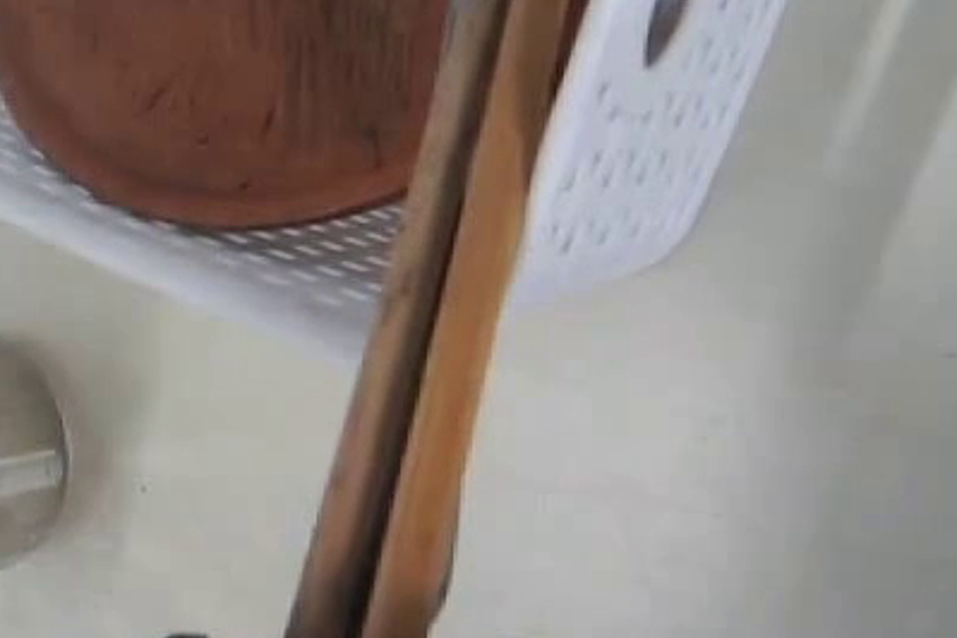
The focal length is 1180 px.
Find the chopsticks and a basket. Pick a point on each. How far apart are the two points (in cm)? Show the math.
Chopsticks: at (432, 380), depth ≈ 14.0 cm
Basket: at (660, 116), depth ≈ 17.2 cm
Offset across the image ≈ 5.3 cm
Depth offset = 17.2 - 14.0 = 3.2 cm
Distance = sqrt(offset across the image^2 + depth offset^2) = sqrt(5.3^2 + 3.2^2) = 6.2 cm
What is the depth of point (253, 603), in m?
0.291
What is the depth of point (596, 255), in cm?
18.0
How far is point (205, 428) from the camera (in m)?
0.293
